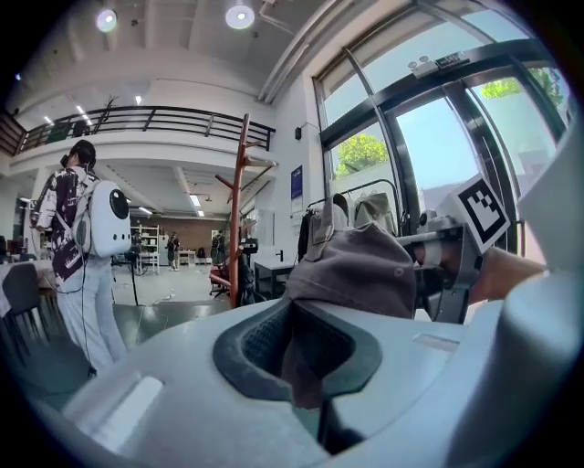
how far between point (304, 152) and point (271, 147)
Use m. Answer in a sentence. Between point (304, 152) and point (271, 147), the distance is 1.43m.
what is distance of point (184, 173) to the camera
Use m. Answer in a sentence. Point (184, 173) lies at roughly 2.51m from the camera.
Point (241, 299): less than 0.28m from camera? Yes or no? no
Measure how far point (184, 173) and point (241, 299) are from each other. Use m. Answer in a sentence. The 3D distance between point (184, 173) and point (241, 299) comes to 3.38m.
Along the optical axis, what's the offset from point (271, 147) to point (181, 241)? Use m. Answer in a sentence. Compared with point (271, 147), point (181, 241) is farther from the lens by 1.94m.
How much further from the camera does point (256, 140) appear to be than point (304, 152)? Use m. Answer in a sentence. Taking point (304, 152) as the reference, point (256, 140) is farther away by 0.82m.
